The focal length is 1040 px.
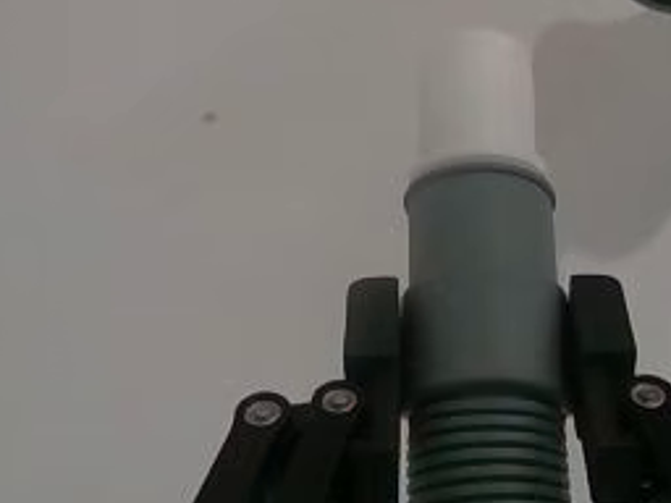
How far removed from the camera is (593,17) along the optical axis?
1.244 ft

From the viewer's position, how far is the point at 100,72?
16.11 inches

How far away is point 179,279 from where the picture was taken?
0.344m

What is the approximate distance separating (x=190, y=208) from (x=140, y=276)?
3.0 cm

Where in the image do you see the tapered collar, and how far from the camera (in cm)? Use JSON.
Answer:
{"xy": [478, 252], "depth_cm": 16.4}

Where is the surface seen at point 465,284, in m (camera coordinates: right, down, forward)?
(0.021, 0.005, 0.162)

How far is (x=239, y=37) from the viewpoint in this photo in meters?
0.407

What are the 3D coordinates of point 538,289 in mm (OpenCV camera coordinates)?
(32, 6, 161)

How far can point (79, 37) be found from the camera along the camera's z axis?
1.392ft

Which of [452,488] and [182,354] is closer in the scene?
[452,488]

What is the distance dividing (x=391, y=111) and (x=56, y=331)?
136 millimetres

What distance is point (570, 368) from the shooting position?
6.20 inches

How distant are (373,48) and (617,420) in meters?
0.265

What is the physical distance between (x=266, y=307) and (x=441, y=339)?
6.96 inches

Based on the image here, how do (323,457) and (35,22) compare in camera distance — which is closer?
(323,457)

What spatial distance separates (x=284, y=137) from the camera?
373 mm

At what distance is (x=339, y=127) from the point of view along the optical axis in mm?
371
